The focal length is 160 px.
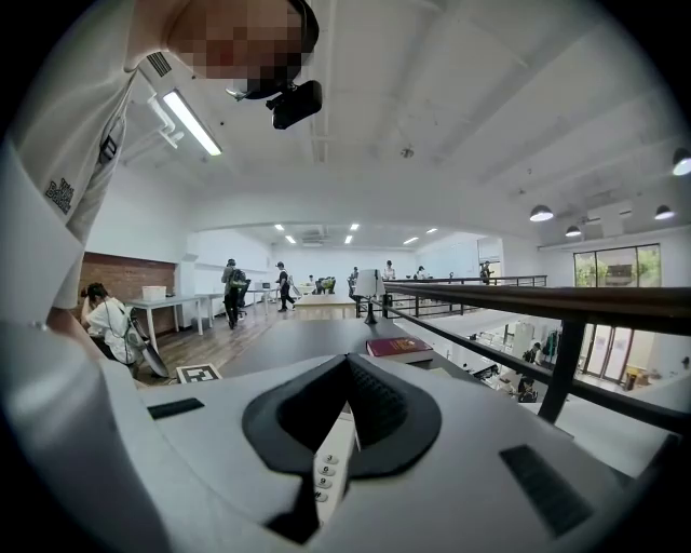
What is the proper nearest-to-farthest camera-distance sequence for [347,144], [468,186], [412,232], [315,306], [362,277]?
[362,277] → [315,306] → [347,144] → [468,186] → [412,232]

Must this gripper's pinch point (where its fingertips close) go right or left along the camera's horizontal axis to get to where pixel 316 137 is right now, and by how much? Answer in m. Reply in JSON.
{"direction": "left", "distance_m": 0.513}

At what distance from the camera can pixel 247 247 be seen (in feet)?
16.368

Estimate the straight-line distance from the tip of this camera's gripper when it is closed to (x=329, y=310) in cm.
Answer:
194.7

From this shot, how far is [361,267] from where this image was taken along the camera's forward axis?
17.329 ft

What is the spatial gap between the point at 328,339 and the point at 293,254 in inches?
182.44

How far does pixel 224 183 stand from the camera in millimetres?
2640

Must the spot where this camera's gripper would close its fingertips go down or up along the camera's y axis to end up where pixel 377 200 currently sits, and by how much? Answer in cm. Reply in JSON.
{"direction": "up", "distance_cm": 152.9}

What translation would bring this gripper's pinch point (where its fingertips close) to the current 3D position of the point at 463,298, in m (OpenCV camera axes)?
(0.448, 0.035, 0.449)

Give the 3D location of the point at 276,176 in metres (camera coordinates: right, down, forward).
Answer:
(-1.417, -1.945, 2.767)

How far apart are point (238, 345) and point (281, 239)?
11.543ft

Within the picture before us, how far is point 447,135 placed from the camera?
2.165m

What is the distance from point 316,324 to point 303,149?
2945mm

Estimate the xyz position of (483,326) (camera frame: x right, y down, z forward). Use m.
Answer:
(3.263, 1.242, 3.247)

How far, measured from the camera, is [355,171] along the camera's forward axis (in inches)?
115.22

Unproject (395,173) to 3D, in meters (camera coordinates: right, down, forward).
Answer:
(0.961, -2.127, 3.007)

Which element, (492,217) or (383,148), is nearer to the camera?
(383,148)

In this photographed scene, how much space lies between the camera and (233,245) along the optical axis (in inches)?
178.33

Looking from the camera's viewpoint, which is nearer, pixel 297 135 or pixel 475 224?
pixel 297 135

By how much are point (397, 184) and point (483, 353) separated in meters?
3.395

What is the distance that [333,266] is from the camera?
5221mm

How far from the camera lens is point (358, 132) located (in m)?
2.288

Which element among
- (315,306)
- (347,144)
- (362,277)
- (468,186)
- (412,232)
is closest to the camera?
(362,277)

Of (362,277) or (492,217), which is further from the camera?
(492,217)

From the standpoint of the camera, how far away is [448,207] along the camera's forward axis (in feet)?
10.375

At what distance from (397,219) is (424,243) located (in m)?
2.418

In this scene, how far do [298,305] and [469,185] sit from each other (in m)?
4.545
